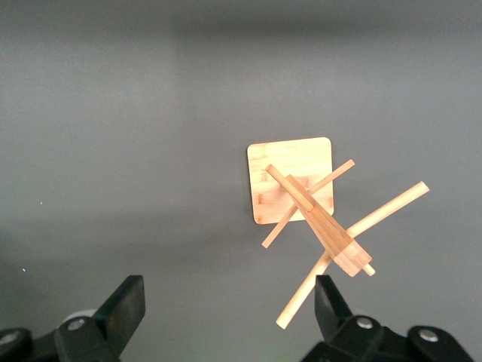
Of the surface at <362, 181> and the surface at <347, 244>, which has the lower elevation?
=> The surface at <362, 181>.
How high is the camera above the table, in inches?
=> Roughly 22.5 in.
